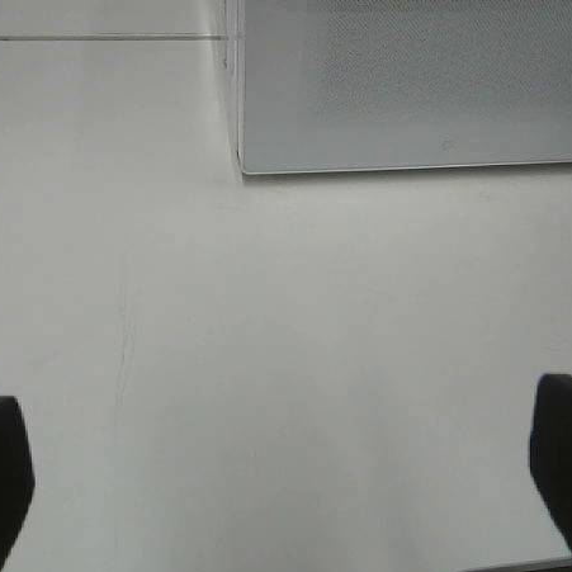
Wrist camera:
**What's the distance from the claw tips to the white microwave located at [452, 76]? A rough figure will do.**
411 millimetres

